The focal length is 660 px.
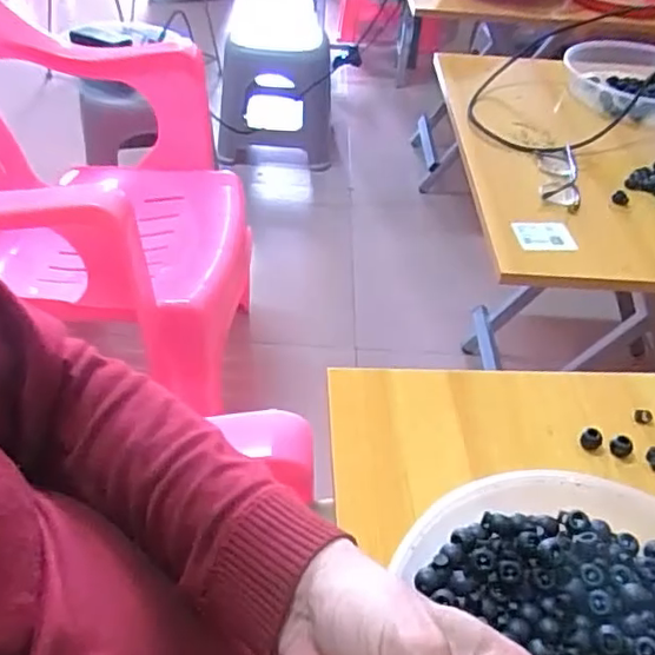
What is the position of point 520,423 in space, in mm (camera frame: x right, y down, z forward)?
(148, 74, 506)

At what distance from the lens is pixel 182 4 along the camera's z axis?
254.4 centimetres

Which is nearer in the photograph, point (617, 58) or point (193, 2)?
point (617, 58)

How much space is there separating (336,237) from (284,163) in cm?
34.1

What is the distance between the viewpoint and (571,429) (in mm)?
498

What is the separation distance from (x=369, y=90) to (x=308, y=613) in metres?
2.267

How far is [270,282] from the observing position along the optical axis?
161.4 centimetres

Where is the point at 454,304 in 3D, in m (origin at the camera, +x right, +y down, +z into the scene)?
(0.296, -0.054, 1.536)

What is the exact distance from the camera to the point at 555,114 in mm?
1055

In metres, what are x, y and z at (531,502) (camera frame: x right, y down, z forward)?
(0.131, 0.112, 0.421)

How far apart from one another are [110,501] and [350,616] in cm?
15.6

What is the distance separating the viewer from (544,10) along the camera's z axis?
145.0cm

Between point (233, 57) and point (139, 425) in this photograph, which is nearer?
point (139, 425)

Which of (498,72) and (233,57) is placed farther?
(233,57)

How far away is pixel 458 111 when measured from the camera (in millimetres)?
1233

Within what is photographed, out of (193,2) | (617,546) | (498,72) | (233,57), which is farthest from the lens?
(193,2)

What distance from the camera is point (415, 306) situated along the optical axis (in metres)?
1.583

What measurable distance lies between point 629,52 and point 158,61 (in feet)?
2.423

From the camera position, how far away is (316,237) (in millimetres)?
1641

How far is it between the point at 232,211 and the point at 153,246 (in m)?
0.143

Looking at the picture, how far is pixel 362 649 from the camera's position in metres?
0.245

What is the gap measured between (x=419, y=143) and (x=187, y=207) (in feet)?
3.643

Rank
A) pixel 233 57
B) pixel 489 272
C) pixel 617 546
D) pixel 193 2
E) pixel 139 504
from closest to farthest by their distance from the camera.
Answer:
pixel 139 504, pixel 617 546, pixel 489 272, pixel 233 57, pixel 193 2
